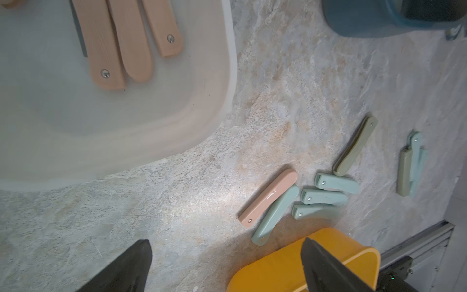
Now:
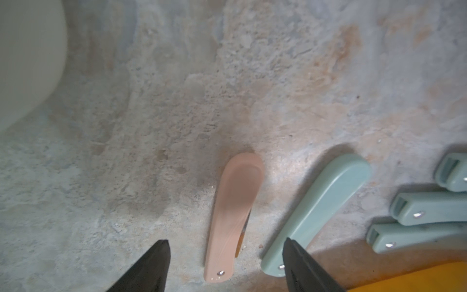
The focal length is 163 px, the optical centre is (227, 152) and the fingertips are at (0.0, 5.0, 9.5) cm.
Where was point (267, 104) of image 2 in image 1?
[259, 142]
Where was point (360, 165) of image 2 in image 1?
[293, 173]
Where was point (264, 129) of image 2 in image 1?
[257, 152]
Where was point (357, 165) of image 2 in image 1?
[293, 173]
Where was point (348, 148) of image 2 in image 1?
[288, 165]
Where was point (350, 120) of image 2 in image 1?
[287, 154]
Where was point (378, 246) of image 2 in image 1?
[296, 215]
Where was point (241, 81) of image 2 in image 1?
[252, 132]
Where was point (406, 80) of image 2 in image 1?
[303, 142]
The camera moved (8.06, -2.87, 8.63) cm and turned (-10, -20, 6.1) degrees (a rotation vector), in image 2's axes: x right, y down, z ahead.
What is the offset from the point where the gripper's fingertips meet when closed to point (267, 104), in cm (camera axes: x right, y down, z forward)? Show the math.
Same point in image 1: (259, 142)
Lens distortion: small
Corrected for the turn = (259, 142) rotated by (10, 20, -6.1) degrees = (324, 101)
Parallax in x = 324 - 267 = 57 px
Pixels from centre = 324 - 227 = 97 px
Depth = (focal length * move right - pixels from centre * move ahead) / parallax = (163 * 8.06 - 97 * 8.63) / 57 = (1313.78 - 837.11) / 57 = 476.67 / 57 = 8.4 cm
Right of the camera ~ 2.0 cm
Down from the camera ~ -2.3 cm
From the fingertips = (right, down, depth) - fingertips = (2.0, -2.3, 8.4) - (0.0, 5.0, 9.5) = (2.0, -7.3, -1.1) cm
Would the fingertips close on that exact spot? no
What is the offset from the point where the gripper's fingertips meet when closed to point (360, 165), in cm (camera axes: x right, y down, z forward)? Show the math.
Same point in image 1: (293, 173)
Lens distortion: small, but non-square pixels can throw off triangulation
Estimated depth ~ 8.8 cm
Right of the camera = (x - centre x) * depth / focal length = (360 - 227) * 8.8 / 163 = 7.2 cm
Down from the camera = (y - centre y) * depth / focal length = (165 - 152) * 8.8 / 163 = 0.7 cm
From the fingertips = (right, down, depth) - fingertips = (7.2, 0.7, 8.8) - (0.0, 5.0, 9.5) = (7.2, -4.3, -0.7) cm
Would the fingertips close on that exact spot? no
